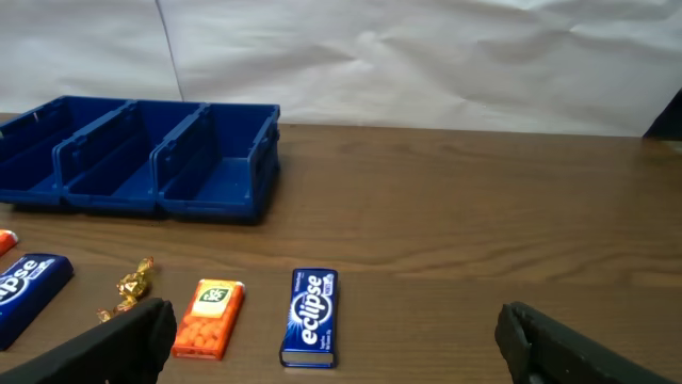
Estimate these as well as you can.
If a crop mistakenly cut the orange box at (209, 319) out of the photo, which half was kept, right or left?

Right.

To push the blue tray at (110, 155) off the farther of the photo's left and right edges, which side of it do I poke, right or left?

Left.

Compared with the right side of the image, does the left side show more or less of the orange box at (209, 319)?

More.

